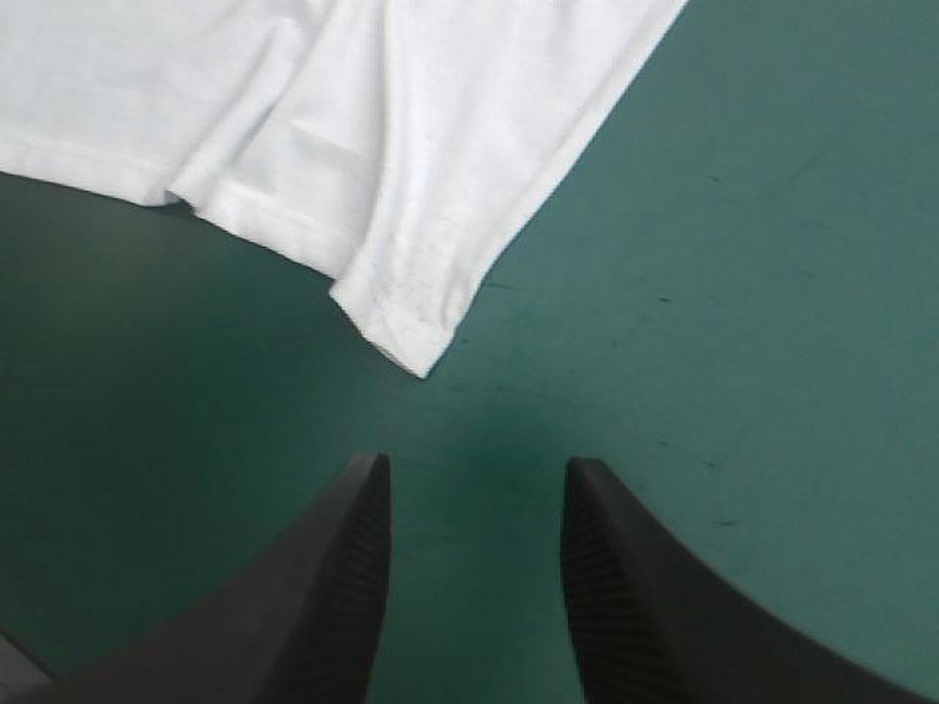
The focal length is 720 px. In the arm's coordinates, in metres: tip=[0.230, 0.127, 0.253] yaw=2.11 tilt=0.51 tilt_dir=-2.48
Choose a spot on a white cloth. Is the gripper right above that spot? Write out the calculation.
White cloth: at (379, 140)
Spot straight below the gripper: (497, 460)
Offset right in the image ≈ -0.053 m
Offset up in the image ≈ 0.137 m
Image right, in the arm's axes = (cos(yaw), sin(yaw)) = (cos(2.11), sin(2.11)) = (-0.513, 0.858)
Image up, in the arm's axes = (-sin(yaw), cos(yaw)) = (-0.858, -0.513)
Move = offset right × image right + offset up × image up = -0.053 × (-0.513, 0.858) + 0.137 × (-0.858, -0.513) = (-0.090, -0.116) m
Goal = tip + move = (0.230, 0.127) + (-0.090, -0.116) = (0.140, 0.011) m
Distance to move = √((-0.090)² + (-0.116)²) = 0.147 m
Lined up (within 0.02 m)? 0.147 ≥ 0.02, so no
